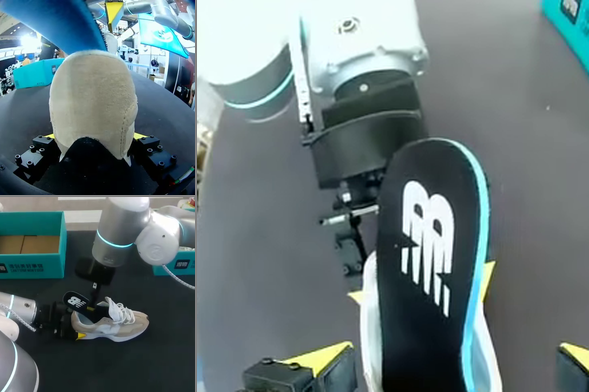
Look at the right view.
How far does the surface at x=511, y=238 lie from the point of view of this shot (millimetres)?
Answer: 248
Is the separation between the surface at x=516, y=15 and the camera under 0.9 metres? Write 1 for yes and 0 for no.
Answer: 1
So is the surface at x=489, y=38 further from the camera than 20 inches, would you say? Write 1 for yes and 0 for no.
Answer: 0
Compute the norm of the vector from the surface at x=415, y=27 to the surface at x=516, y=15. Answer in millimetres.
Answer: 330
